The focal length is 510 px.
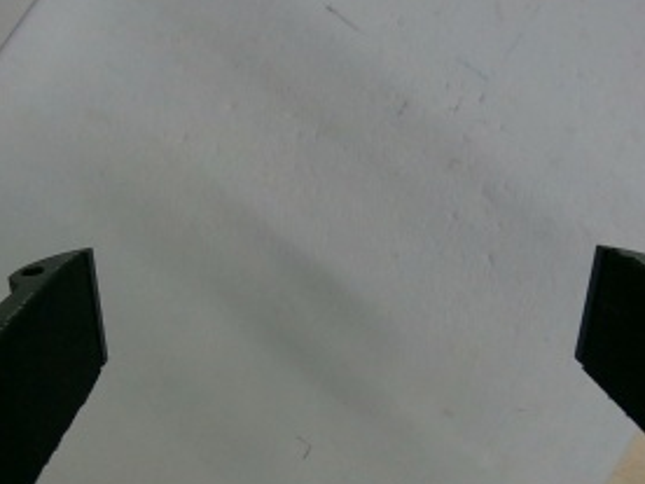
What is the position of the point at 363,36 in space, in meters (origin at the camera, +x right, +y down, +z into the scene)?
(0.015, -0.075, 0.186)

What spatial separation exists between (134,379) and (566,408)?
0.158 m

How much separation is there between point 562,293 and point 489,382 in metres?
0.043

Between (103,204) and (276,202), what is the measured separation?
6.1cm

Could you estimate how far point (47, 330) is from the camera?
0.249 ft

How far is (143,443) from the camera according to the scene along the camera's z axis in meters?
0.175

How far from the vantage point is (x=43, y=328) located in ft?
0.244

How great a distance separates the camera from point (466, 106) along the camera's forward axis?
19.1cm

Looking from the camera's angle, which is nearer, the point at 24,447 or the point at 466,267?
the point at 24,447

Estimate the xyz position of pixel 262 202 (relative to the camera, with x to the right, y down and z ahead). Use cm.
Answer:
(-2.2, -1.4, 18.1)

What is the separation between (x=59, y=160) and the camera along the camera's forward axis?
17.2cm

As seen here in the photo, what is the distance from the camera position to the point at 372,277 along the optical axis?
0.186m

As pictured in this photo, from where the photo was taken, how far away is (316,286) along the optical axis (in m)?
0.183

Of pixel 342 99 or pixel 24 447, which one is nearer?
pixel 24 447

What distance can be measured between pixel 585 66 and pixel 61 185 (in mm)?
198

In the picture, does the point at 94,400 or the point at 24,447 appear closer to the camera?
the point at 24,447

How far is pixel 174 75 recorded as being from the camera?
17.7 cm

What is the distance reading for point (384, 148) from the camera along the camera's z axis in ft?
0.613

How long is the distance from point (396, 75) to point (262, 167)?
0.195ft

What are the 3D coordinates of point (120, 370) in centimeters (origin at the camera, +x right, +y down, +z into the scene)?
(-7.1, 4.5, 17.4)
